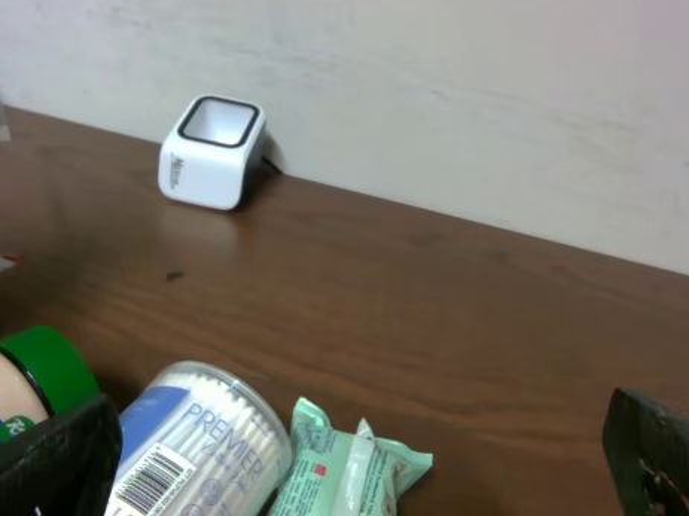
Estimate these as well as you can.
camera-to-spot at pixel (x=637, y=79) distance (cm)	51
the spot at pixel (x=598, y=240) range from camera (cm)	60
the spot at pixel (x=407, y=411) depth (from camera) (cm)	33
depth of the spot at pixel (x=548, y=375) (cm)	38
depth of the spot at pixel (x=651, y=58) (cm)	50
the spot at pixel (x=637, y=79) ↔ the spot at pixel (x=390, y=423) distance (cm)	46
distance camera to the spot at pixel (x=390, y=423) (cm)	31
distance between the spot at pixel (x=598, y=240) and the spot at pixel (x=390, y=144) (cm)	29
